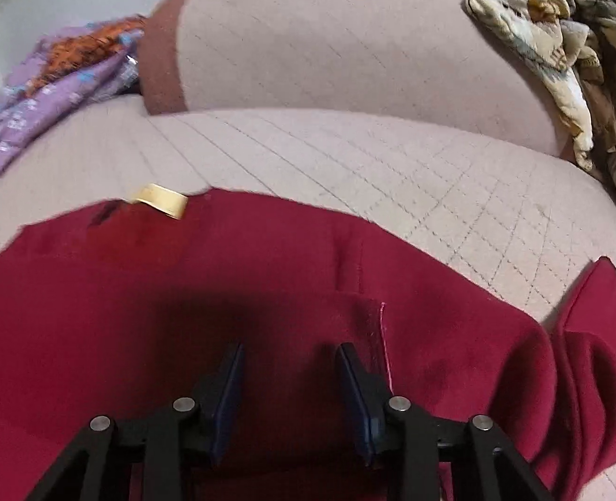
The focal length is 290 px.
Measured in 3D, the distance from the spot at pixel <260, 440> to the spot at pixel <282, 323> is 2.2 in.
Between the spot at pixel <236, 55> and the spot at pixel <365, 50>, the distance is 6.4 in.
The spot at pixel <507, 258> appears at a camera distance of 7.3 in.
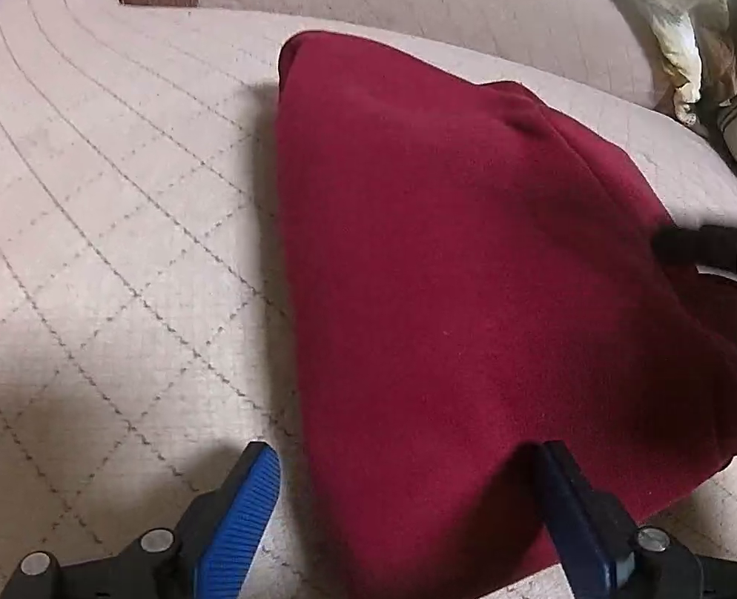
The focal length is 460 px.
Measured in 3D, the distance from the spot at pixel <196, 333> to the spot at pixel <564, 268> is 5.1 in.
Between the spot at pixel <634, 394> and the spot at pixel <374, 33>, the distance is 14.9 in.
The spot at pixel <344, 99> appears at a camera distance of 7.1 in.
